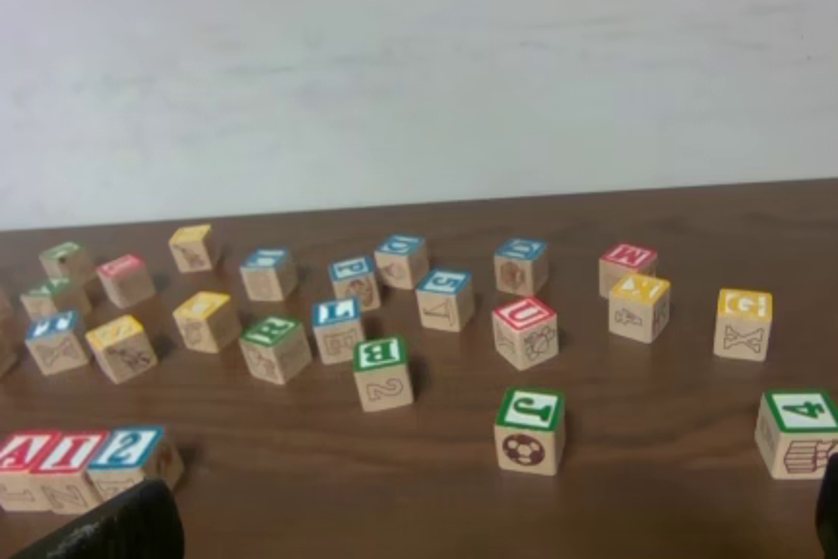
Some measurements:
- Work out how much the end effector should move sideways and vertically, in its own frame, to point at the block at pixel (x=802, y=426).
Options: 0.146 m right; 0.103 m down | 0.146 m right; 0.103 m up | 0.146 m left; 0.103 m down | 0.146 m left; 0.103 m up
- 0.146 m right; 0.103 m down
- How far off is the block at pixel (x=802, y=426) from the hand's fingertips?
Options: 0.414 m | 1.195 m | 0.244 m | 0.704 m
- 0.244 m
